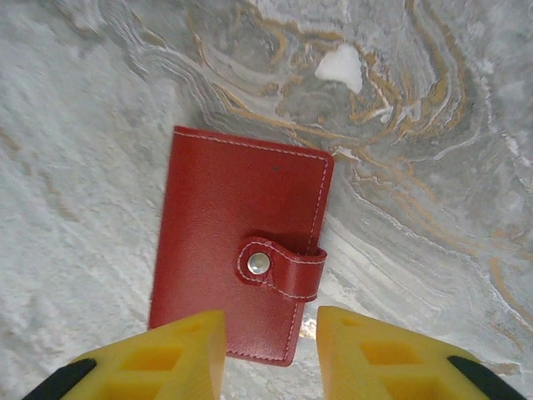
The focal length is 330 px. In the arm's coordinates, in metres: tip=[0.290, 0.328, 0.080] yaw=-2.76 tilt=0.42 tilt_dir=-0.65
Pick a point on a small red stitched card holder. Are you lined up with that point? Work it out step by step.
Small red stitched card holder: pixel (239, 253)
Spot straight below the gripper: (294, 275)
Gap right in the image ≈ -0.025 m
Gap up in the image ≈ 0.008 m
Image right, in the arm's axes = (cos(yaw), sin(yaw)) = (cos(-2.76), sin(-2.76)) = (-0.928, -0.372)
Image up, in the arm's axes = (-sin(yaw), cos(yaw)) = (0.372, -0.928)
Move = gap right · image right + gap up · image up = -0.025 · (-0.928, -0.372) + 0.008 · (0.372, -0.928) = (0.026, 0.002) m
Target = tip + move = (0.290, 0.328) + (0.026, 0.002) = (0.316, 0.330) m
Distance to move = √(0.026² + 0.002²) = 0.026 m
Lined up (within 0.02 m)? 0.026 ≥ 0.02, so no
